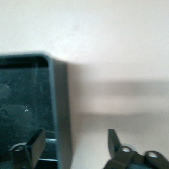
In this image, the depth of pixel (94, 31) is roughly 9.8 in.
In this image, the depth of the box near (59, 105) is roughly 7.6 in.
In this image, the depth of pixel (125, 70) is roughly 9.9 in.
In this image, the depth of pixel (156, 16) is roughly 9.1 in.
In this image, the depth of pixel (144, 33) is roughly 9.3 in.
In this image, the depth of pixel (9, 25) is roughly 10.6 in.
